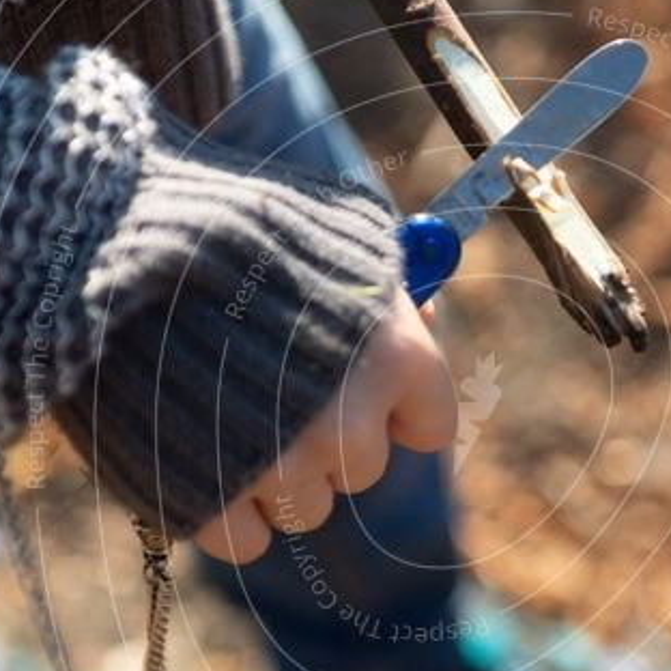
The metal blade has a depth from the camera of 66.0 cm.
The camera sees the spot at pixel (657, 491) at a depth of 93.9 cm.
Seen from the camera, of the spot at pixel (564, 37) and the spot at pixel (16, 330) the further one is the spot at pixel (564, 37).
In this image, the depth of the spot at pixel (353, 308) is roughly 63.2 cm.
